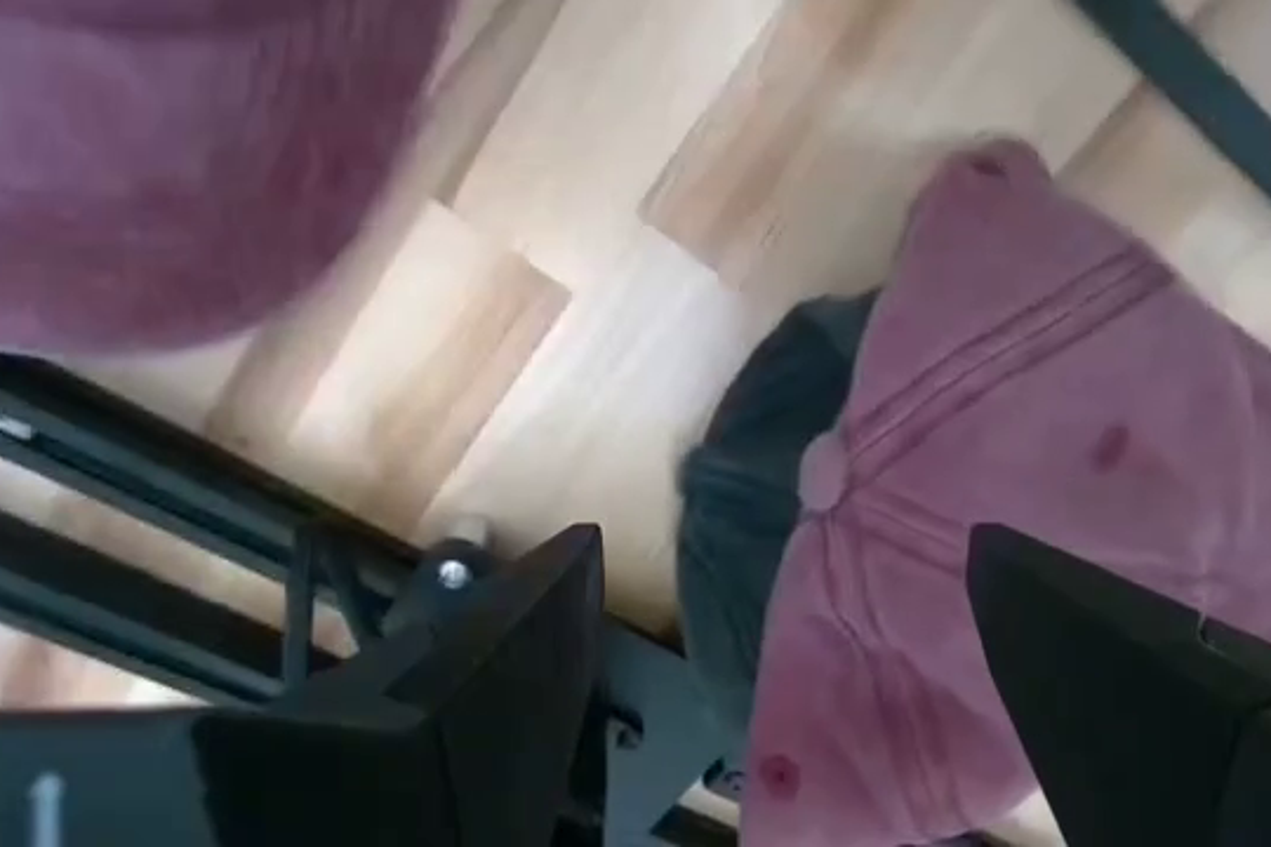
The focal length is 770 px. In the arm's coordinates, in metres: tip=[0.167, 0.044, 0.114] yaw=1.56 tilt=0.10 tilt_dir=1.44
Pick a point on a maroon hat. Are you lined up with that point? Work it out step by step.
Maroon hat: at (1072, 471)
Spot straight below the gripper: (715, 342)
Gap right in the picture ≈ 0.064 m
Gap up in the picture ≈ -0.006 m
Picture right, in the arm's axes = (cos(yaw), sin(yaw)) = (cos(1.56), sin(1.56)) = (0.011, 1.000)
Picture up, in the arm's axes = (-sin(yaw), cos(yaw)) = (-1.000, 0.011)
Move = gap right × picture right + gap up × picture up = 0.064 × (0.011, 1.000) + (-0.006) × (-1.000, 0.011) = (0.007, 0.064) m
Goal = tip + move = (0.167, 0.044) + (0.007, 0.064) = (0.174, 0.108) m
Distance to move = √(0.007² + 0.064²) = 0.064 m
Lined up (within 0.02 m)? 0.064 ≥ 0.02, so no
